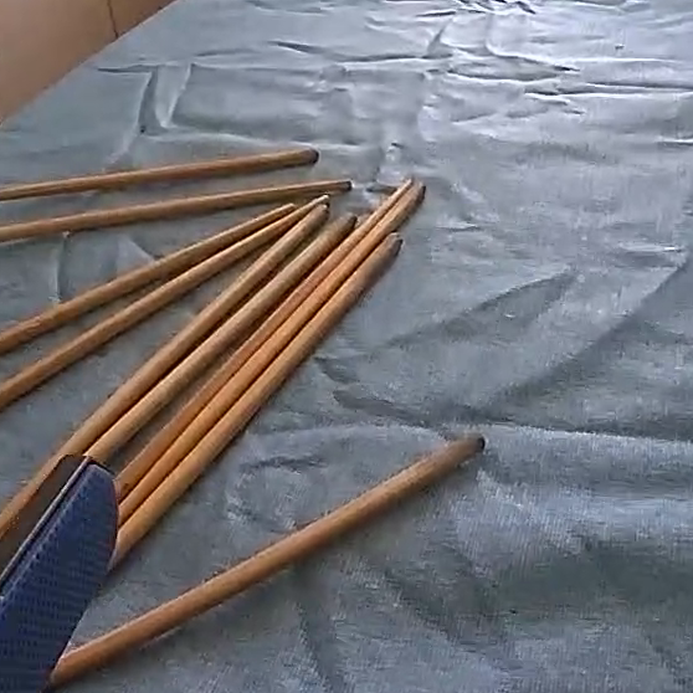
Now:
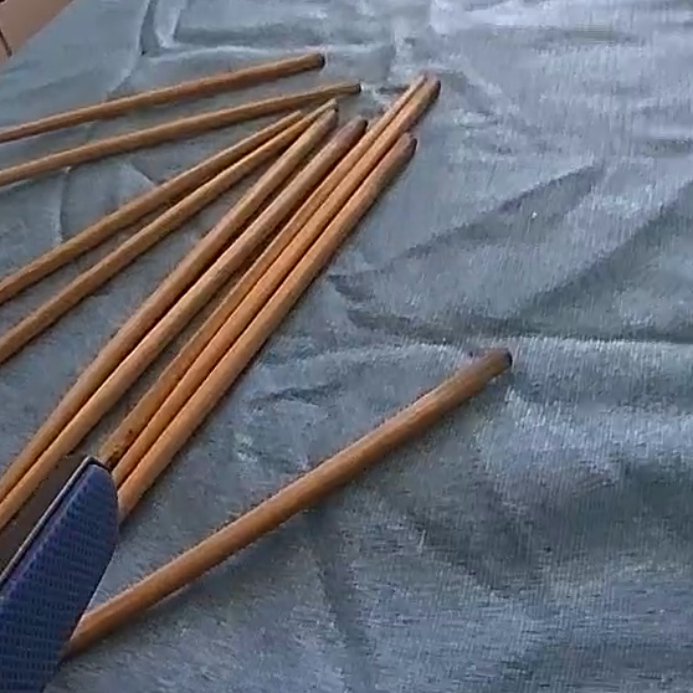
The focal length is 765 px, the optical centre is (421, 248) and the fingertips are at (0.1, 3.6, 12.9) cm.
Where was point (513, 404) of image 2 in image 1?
[484, 483]
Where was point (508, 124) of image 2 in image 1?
[488, 231]
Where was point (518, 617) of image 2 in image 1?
[485, 669]
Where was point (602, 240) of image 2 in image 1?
[570, 341]
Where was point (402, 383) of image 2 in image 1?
[383, 459]
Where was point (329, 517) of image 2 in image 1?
[313, 574]
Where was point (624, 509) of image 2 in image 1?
[582, 579]
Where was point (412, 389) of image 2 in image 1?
[393, 464]
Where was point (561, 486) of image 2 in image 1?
[526, 555]
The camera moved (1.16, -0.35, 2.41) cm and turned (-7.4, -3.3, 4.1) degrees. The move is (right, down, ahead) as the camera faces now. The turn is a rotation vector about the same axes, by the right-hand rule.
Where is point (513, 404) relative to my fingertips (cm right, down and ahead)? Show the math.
In image 1: (484, 483)
Lens distortion: too large to triangulate
Estimated depth: about 22.1 cm
Right of the camera = (x - centre x) * depth / focal length = (513 - 421) * 22.1 / 765 = 2.7 cm
Down from the camera = (y - centre y) * depth / focal length = (404 - 248) * 22.1 / 765 = 4.5 cm
Offset = (right, down, depth) - fingertips = (2.7, 4.5, 22.1) - (0.1, 3.6, 12.9) = (2.6, 0.9, 9.2) cm
Between the fingers? no
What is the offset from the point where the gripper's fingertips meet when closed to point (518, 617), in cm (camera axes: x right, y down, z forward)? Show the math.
In image 1: (485, 669)
Lens distortion: too large to triangulate
Estimated depth: about 17.2 cm
Right of the camera: about 2.4 cm
Down from the camera: about 9.1 cm
Offset = (right, down, depth) - fingertips = (2.4, 9.1, 17.2) - (0.1, 3.6, 12.9) = (2.3, 5.5, 4.3) cm
Between the fingers? no
